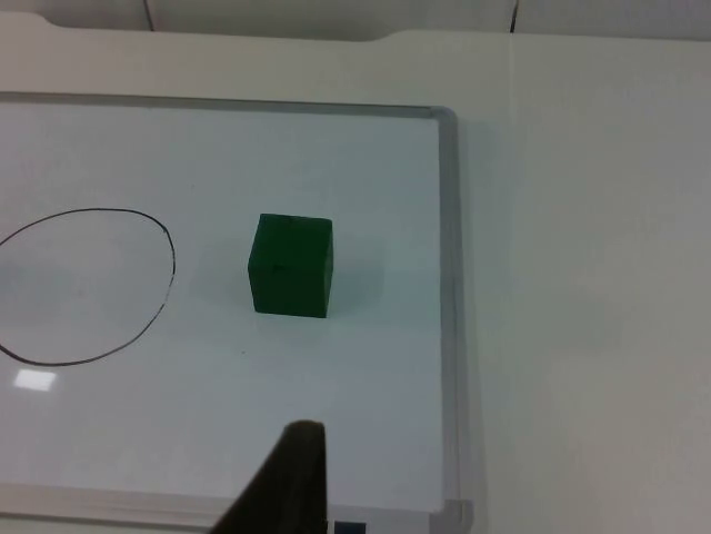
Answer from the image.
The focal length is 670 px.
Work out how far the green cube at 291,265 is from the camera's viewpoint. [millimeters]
429 millimeters.
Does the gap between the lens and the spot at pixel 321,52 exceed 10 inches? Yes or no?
Yes.
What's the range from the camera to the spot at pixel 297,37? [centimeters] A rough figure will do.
75 centimeters.
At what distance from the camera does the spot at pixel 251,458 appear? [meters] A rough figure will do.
0.40 meters.
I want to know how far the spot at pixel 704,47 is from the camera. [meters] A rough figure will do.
0.68 meters.
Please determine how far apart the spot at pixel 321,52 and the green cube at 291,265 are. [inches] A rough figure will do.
14 inches.
